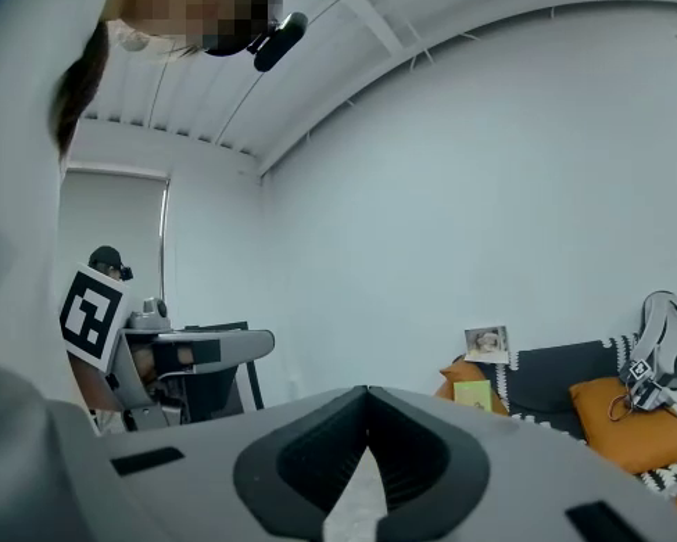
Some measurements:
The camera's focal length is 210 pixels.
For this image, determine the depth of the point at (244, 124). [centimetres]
Somewhere near 199.2 centimetres.
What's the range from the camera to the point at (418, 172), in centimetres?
I'd estimate 124.5 centimetres.
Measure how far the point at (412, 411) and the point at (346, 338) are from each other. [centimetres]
I get 156.6 centimetres.
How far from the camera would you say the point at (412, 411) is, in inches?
I'd say 2.8 inches.
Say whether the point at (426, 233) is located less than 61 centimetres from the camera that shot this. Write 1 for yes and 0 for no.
0
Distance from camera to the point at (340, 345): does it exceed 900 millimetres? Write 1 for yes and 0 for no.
1
